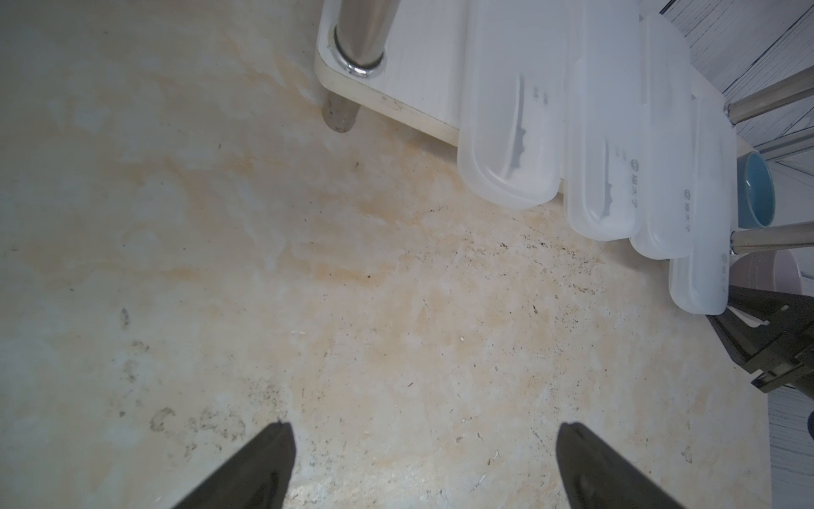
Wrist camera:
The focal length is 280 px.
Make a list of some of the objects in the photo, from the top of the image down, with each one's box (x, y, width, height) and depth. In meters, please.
translucent plastic container: [457, 0, 110, 209]; 0.178 m
translucent plastic container: [565, 0, 76, 241]; 0.220 m
translucent plastic container: [630, 14, 64, 246]; 0.253 m

